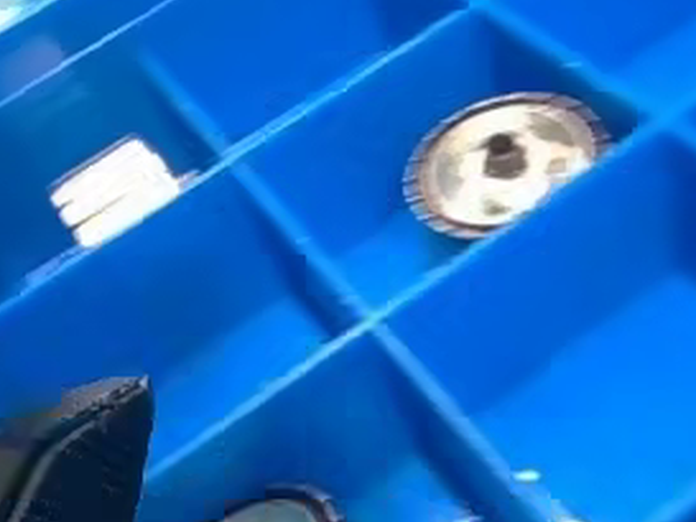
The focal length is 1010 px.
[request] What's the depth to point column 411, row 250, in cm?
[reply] 18.6 cm
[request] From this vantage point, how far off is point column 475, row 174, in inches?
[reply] 6.8 in
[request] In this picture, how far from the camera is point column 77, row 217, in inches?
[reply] 7.1 in
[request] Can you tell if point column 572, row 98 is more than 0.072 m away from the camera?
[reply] Yes
